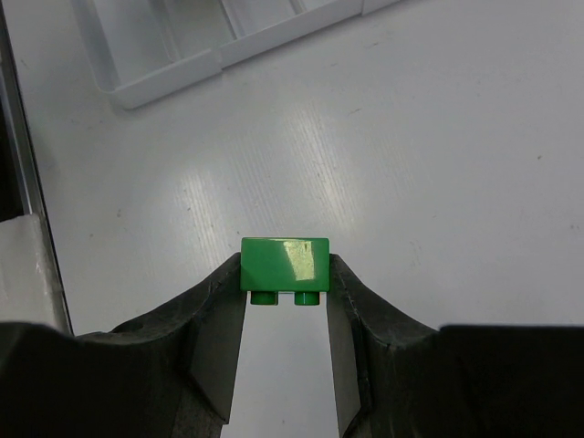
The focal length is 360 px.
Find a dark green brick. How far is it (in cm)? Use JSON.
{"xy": [284, 263], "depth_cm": 13.0}
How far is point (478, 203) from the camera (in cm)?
38.4
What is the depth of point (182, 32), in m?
0.440
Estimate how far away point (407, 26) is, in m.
0.424
